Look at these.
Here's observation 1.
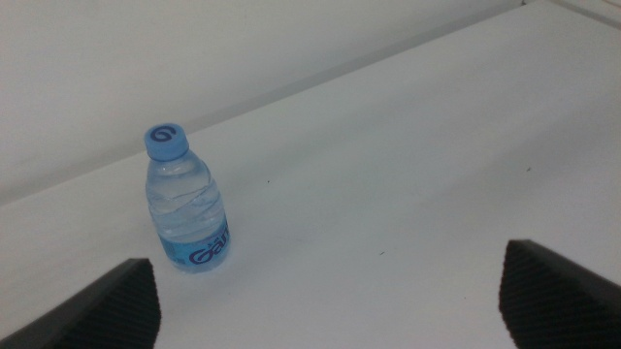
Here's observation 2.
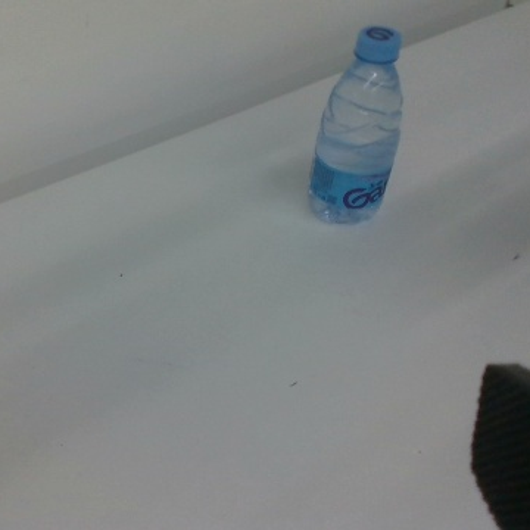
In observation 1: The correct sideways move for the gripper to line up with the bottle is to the left.
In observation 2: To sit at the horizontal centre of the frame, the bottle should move left.
